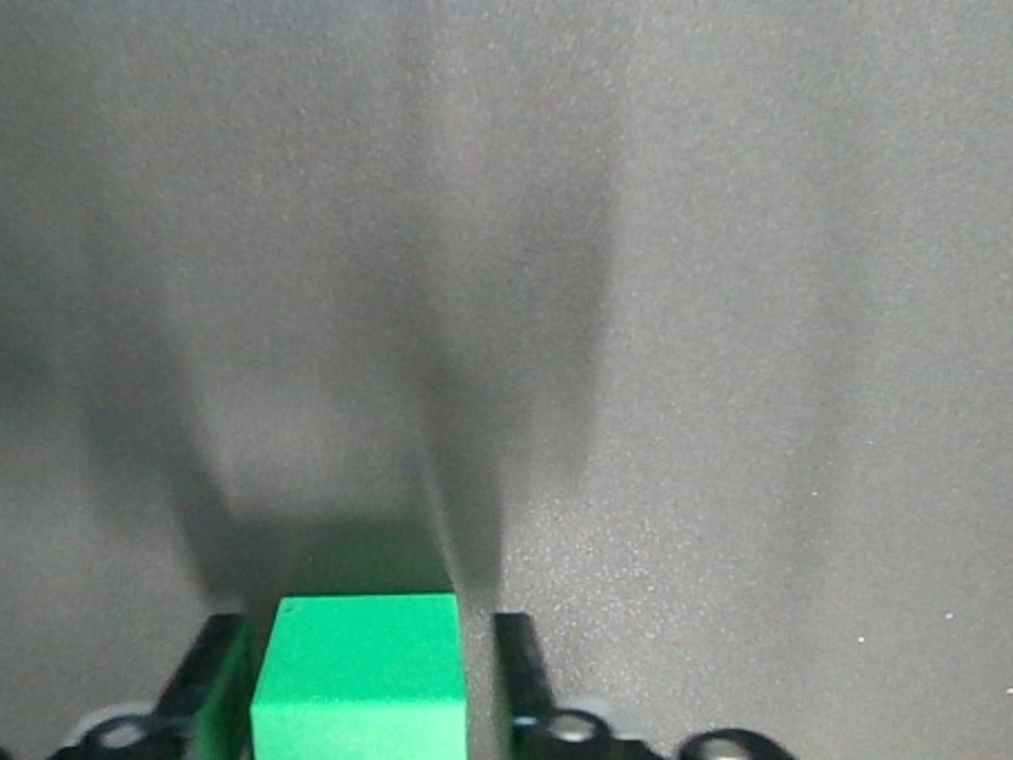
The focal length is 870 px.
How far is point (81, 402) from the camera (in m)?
0.158
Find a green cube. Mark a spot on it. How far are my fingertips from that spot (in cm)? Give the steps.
Where the fingertips would meet: pixel (371, 699), depth ≈ 16.4 cm
Green cube: pixel (361, 696), depth ≈ 13.7 cm
Forward = object depth - fingertip depth = 13.7 - 16.4 = -2.7 cm
Right of the fingertips ≈ 0.0 cm
Down from the fingertips ≈ -1.1 cm
Straight-line distance = √(forward² + right² + down²) = √((-2.7)² + 0.0² + (-1.1)²) = 2.9 cm
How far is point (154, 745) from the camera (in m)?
0.116
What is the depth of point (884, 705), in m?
0.178
